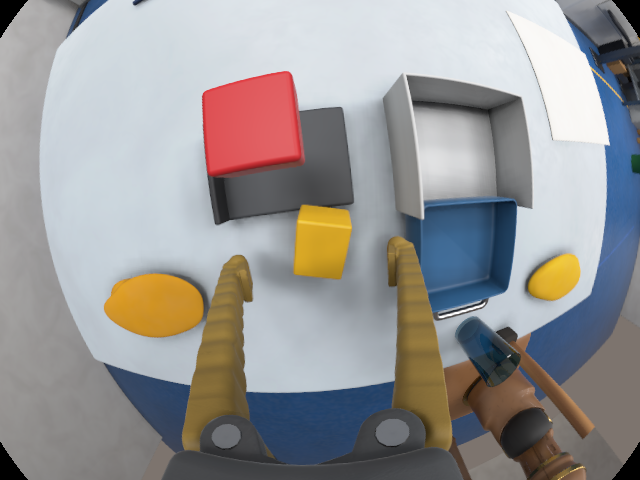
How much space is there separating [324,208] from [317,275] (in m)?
0.076

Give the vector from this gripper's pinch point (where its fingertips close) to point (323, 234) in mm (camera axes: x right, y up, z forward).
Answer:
(5, 30, -5)

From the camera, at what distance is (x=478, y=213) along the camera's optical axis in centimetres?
26.7

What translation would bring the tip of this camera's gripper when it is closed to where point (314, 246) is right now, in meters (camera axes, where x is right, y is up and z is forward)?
(-0.004, 0.018, 0.003)

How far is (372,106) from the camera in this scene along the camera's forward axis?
250 mm

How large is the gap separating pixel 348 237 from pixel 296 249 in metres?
0.056

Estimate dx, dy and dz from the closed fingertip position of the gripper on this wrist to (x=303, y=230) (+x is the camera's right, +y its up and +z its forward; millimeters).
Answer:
(-14, 34, -6)

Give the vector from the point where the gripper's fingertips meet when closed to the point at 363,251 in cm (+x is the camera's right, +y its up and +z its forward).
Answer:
(5.9, 1.0, 6.3)

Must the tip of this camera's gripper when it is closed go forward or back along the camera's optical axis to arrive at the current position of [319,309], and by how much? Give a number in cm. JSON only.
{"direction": "forward", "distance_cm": 8.3}

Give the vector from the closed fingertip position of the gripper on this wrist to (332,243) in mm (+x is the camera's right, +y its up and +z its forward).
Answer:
(15, 21, 0)

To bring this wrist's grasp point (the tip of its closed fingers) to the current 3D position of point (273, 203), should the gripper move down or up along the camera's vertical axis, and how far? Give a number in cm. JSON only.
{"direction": "up", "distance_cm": 6.8}

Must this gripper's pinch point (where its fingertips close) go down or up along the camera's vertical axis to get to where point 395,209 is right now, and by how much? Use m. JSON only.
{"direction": "up", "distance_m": 0.064}

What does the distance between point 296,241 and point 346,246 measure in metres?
0.052

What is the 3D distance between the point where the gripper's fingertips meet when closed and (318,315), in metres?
0.120

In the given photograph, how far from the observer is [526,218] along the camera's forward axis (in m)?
0.283

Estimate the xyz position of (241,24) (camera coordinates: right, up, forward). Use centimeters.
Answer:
(-11.5, 31.6, 21.3)

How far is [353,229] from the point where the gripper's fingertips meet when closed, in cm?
8.1

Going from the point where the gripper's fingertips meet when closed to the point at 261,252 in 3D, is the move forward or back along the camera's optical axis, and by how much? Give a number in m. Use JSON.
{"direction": "forward", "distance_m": 0.062}

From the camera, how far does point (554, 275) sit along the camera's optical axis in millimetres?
278

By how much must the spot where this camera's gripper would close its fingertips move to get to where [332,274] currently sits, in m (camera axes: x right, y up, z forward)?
(0.016, -0.014, 0.021)
